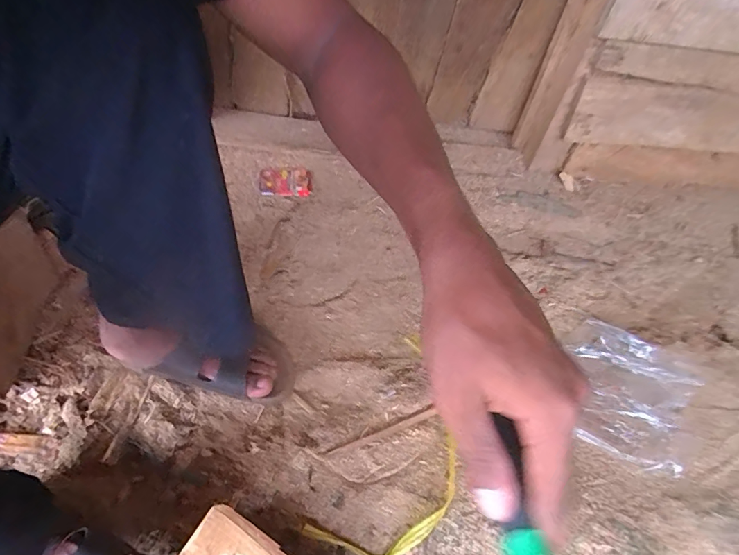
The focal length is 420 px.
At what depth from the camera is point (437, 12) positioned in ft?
2.398

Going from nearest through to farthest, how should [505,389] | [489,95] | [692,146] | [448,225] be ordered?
[505,389] → [448,225] → [692,146] → [489,95]

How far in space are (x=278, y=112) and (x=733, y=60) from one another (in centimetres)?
79.4

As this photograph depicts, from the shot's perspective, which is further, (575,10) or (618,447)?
(575,10)

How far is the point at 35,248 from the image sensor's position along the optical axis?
1.861ft

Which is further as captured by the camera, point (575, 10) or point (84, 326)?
point (575, 10)

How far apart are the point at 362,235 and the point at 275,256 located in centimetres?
15.9

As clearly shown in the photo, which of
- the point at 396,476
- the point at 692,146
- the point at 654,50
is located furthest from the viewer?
the point at 692,146

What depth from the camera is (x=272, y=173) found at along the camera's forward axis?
0.815 m

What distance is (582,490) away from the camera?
0.506 meters

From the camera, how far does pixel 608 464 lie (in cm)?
53.4

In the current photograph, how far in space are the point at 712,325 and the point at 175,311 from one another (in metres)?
0.818

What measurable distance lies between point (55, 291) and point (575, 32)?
2.997ft

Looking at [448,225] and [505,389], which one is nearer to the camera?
[505,389]

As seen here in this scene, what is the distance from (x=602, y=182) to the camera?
33.85 inches

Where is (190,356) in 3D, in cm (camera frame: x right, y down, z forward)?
(-22.8, 10.1, 51.6)

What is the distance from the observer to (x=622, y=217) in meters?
0.833

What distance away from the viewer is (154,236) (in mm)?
337

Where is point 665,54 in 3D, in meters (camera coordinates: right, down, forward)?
(0.468, -0.353, 0.696)

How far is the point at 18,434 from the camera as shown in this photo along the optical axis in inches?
19.31

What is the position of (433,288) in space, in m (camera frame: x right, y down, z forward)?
(0.033, 0.006, 0.218)

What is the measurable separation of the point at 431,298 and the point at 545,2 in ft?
2.576

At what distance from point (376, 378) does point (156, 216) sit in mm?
363
